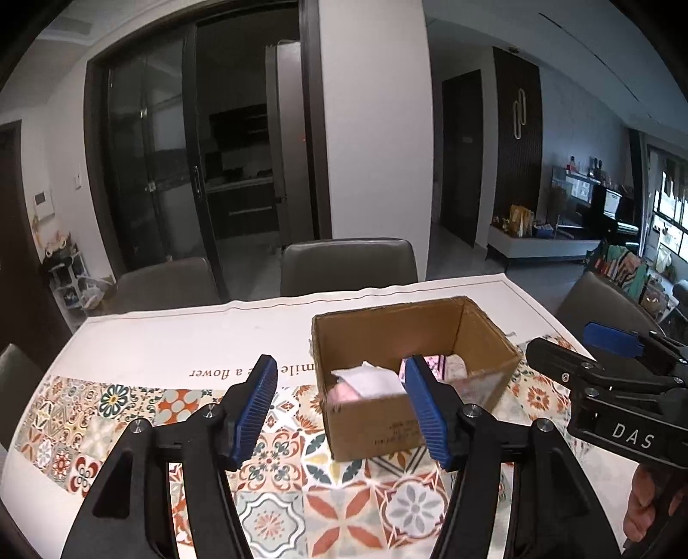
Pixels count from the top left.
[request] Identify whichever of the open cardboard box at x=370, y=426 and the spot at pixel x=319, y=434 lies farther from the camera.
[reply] the spot at pixel x=319, y=434
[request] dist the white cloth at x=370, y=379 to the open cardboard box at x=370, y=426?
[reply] 62 mm
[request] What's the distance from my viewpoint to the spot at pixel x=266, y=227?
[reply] 3234 mm
